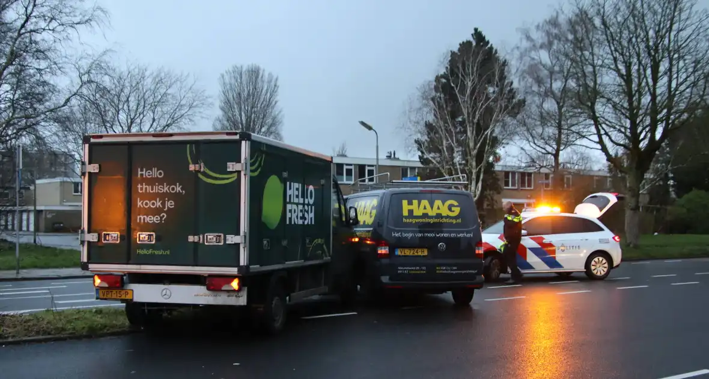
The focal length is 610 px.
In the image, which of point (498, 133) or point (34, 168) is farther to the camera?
point (498, 133)

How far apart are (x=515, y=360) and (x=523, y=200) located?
60569mm

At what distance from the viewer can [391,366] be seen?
6.55 m

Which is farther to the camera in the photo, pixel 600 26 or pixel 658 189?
pixel 658 189

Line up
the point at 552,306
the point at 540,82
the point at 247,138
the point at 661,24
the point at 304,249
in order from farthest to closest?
the point at 540,82 → the point at 661,24 → the point at 552,306 → the point at 304,249 → the point at 247,138

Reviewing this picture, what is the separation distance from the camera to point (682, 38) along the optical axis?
2559cm

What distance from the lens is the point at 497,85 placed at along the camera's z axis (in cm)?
3934

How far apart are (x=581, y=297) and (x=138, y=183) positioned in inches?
342

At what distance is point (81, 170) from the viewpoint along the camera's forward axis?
771cm

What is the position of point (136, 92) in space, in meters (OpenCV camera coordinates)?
(-14.06, -6.24, 39.44)

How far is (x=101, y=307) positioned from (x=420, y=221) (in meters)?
5.29

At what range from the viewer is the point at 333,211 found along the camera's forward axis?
10211 millimetres

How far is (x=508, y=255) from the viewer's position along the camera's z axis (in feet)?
46.4

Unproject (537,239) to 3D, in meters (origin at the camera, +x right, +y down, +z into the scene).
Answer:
(4.40, 1.21, 14.73)

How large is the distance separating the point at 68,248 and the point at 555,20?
89.8ft

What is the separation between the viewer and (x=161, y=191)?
7.61m

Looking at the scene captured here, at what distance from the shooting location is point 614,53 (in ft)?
86.5

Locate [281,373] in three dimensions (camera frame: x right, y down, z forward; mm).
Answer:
(-737, 1859, 6188)

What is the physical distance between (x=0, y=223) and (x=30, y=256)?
7.18 meters

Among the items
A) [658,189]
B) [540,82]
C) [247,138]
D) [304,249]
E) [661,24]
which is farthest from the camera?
[658,189]

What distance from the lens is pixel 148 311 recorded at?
8.49 metres

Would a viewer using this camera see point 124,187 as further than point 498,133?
No

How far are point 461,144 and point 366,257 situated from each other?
104 feet
